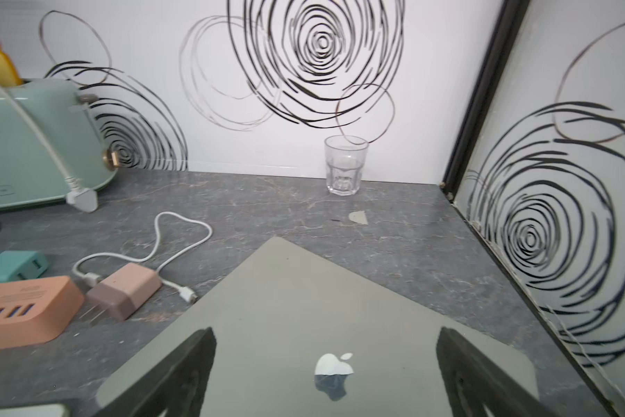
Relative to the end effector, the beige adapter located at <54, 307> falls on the left.
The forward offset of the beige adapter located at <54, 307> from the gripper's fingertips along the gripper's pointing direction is 9.2 centimetres.
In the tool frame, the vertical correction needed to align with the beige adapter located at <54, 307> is 8.9 centimetres down.
